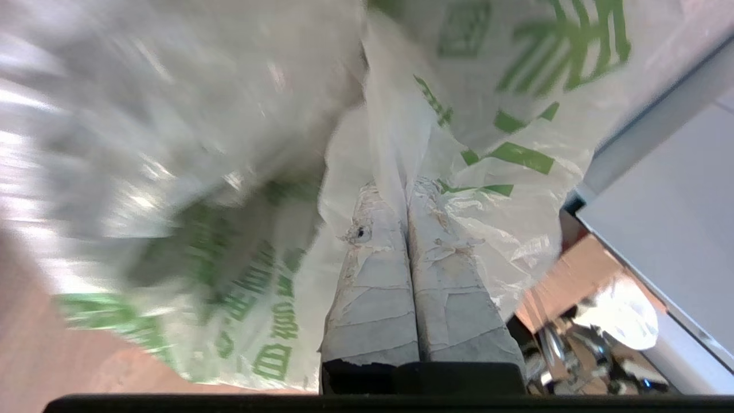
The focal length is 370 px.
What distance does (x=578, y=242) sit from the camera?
970 millimetres

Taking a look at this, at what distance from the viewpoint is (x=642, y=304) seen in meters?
0.910
